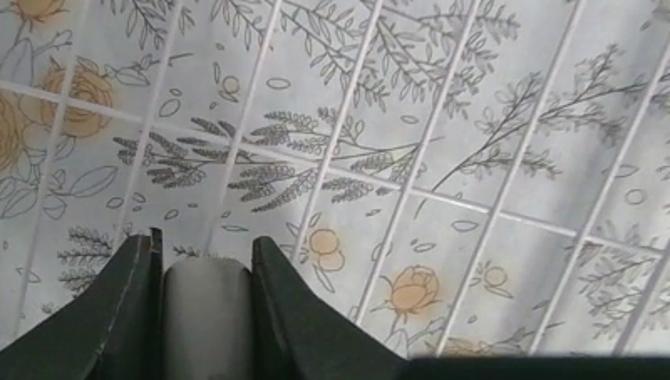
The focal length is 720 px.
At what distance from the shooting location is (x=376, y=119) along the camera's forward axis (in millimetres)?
258

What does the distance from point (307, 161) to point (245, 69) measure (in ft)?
0.13

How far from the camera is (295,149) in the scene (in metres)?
0.26

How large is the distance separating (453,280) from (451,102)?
0.220 ft

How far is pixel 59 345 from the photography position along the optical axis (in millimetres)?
83

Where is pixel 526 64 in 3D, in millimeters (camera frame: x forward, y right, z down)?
(256, 64, -43)

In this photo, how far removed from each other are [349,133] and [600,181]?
90 millimetres

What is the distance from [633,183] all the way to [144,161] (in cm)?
17.3

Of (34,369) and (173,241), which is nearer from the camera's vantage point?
(34,369)

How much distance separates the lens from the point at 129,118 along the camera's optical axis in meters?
0.25

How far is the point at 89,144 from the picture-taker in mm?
253

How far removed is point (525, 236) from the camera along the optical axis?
0.904 feet

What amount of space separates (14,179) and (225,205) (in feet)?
0.26

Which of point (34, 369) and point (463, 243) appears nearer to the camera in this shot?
point (34, 369)

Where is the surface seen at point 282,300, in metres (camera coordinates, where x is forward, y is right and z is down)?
(0.105, -0.008, 0.016)

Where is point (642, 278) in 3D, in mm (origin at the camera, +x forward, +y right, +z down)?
(283, 109, 32)

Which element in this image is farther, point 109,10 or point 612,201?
point 612,201

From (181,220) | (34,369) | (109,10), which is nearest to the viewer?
(34,369)

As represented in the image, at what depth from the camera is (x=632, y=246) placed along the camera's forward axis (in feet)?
0.92

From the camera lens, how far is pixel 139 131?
0.831 feet

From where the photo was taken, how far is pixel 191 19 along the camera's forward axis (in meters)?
0.24

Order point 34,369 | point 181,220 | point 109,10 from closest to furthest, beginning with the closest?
point 34,369 → point 109,10 → point 181,220

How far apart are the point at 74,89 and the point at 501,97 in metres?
0.15
